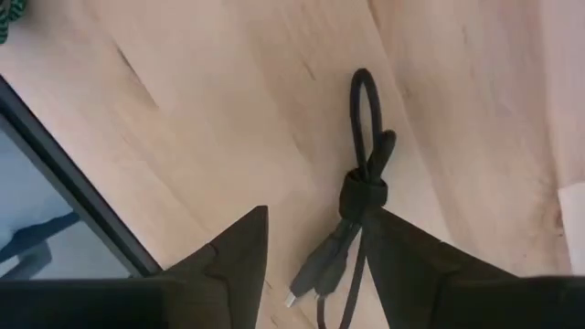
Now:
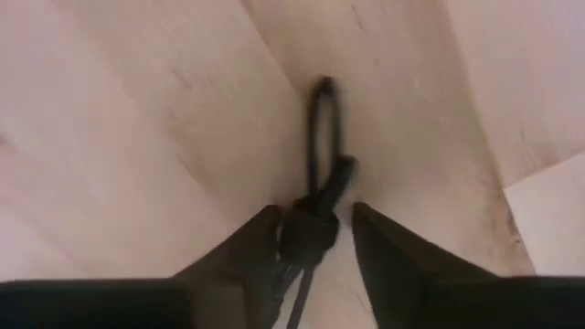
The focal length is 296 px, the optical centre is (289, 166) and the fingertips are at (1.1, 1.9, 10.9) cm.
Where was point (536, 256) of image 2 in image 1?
[573, 249]
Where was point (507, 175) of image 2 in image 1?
[564, 178]
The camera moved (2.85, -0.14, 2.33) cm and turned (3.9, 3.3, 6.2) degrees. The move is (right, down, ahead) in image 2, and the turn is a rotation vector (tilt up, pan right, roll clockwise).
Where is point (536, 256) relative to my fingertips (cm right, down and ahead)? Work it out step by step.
Match in image 1: (573, 249)
Lens distortion: small
With the camera's turn undone = (573, 249) rotated by (-3.9, -3.3, -6.2) degrees = (554, 237)
Shift in y = 237 - 256 = -19 px
Pixels from centre = 237 - 166 = 71 px
Depth = (focal length · move down - pixels from centre · move ahead) / shift = (296 · (-0.14) - 71 · 2.33) / (-19) = (-41.44 - 165.43) / (-19) = -206.87 / (-19) = 10.9 cm
Right of the camera = (x - centre x) · depth / focal length = (536 - 289) · 10.9 / 296 = 9.1 cm
Down from the camera = (y - centre y) · depth / focal length = (256 - 166) · 10.9 / 296 = 3.3 cm
From the fingertips = (right, down, depth) - fingertips = (9.1, 3.3, 10.9) - (1.1, 1.9, 10.9) = (8.0, 1.4, 0.0) cm
Between the fingers? no
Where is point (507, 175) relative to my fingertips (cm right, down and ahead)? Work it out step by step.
Match in image 1: (564, 178)
Lens distortion: small
With the camera's turn undone = (564, 178) rotated by (-3.9, -3.3, -6.2) degrees = (535, 170)
Shift in x = 535 - 507 = 28 px
Pixels from centre = 535 - 289 = 246 px
Depth = (focal length · move right - pixels from centre · move ahead) / shift = (296 · 2.85 - 246 · 2.33) / 28 = (843.6 - 573.18) / 28 = 270.42 / 28 = 9.7 cm
Right of the camera = (x - centre x) · depth / focal length = (507 - 289) · 9.7 / 296 = 7.1 cm
Down from the camera = (y - centre y) · depth / focal length = (175 - 166) · 9.7 / 296 = 0.3 cm
From the fingertips = (right, down, depth) - fingertips = (7.1, 0.3, 9.7) - (1.1, 1.9, 10.9) = (6.0, -1.6, -1.2) cm
Between the fingers? no
